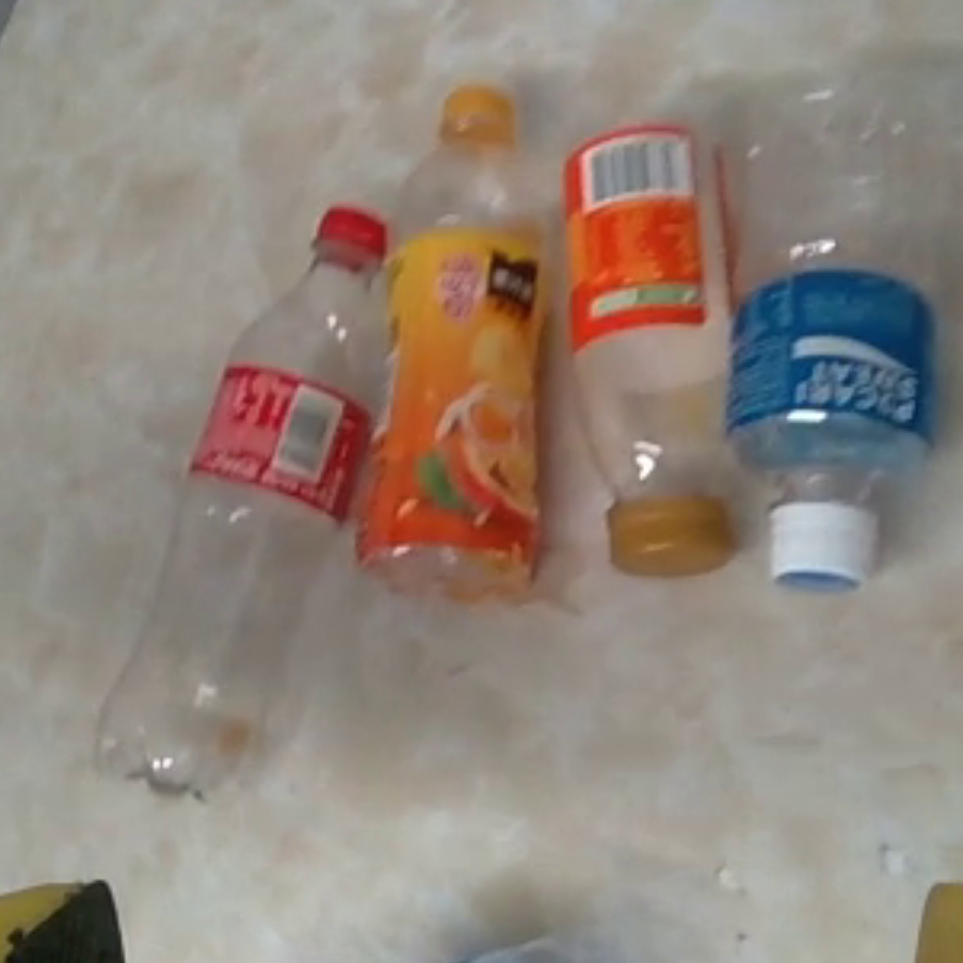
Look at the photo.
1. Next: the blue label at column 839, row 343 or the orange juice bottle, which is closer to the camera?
the blue label
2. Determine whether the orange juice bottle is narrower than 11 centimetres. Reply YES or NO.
YES
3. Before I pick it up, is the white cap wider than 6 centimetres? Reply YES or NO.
NO
